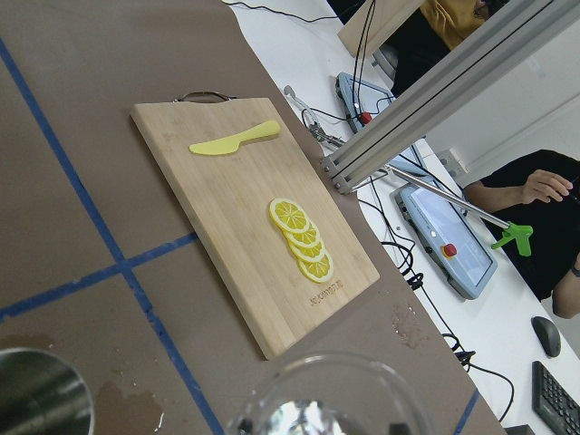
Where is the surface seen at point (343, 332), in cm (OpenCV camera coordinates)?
(6.8, 14.9, 53.8)

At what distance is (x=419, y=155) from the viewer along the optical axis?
111.3cm

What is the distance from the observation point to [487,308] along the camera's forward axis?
1011 mm

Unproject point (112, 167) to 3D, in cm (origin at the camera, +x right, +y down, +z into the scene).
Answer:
(-19.1, -5.3, 45.0)

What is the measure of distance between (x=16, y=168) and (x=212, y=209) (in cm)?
19.3

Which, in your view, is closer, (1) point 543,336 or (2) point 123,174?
(2) point 123,174

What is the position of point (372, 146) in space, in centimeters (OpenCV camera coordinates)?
(12.1, -10.3, 61.7)

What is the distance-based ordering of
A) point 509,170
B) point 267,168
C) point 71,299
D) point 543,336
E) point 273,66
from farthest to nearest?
point 509,170 > point 543,336 > point 273,66 > point 267,168 > point 71,299

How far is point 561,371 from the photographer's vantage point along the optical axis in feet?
3.557

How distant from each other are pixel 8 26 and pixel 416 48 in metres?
1.355

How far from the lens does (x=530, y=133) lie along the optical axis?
2.181 metres

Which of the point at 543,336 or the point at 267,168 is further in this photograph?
the point at 543,336

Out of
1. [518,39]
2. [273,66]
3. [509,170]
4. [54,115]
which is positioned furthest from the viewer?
[509,170]

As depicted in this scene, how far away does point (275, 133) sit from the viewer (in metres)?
0.619

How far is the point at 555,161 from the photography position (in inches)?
51.55

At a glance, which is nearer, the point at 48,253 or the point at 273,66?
the point at 48,253

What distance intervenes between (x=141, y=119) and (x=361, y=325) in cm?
38.1

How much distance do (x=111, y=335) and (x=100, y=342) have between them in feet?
0.037

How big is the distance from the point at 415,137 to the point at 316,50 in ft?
2.181

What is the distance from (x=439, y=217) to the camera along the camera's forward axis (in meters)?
1.028

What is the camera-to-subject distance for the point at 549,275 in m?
1.320

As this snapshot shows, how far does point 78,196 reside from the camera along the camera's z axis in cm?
41.0

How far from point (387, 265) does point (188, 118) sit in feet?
1.224
